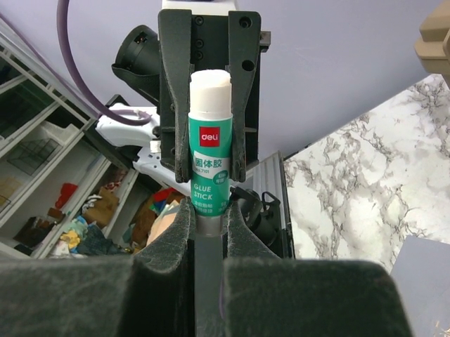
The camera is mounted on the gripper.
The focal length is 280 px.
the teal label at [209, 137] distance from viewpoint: 11.4 cm
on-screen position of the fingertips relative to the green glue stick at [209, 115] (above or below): below
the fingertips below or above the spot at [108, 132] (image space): below
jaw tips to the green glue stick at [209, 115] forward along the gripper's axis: 0.8 cm
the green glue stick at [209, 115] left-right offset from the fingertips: 0.1 cm to the left
